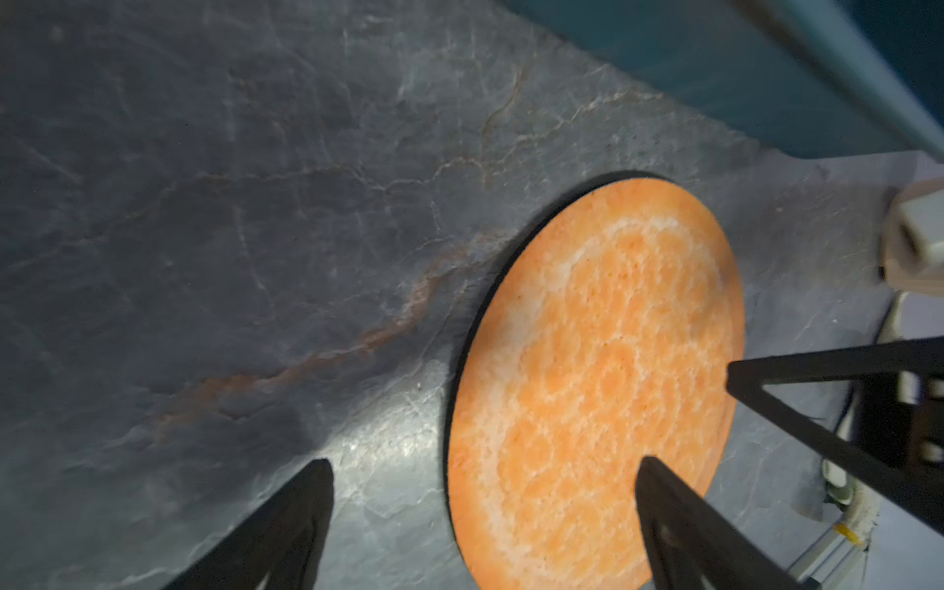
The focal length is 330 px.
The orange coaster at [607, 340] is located 93 mm from the end effector's fingertips.
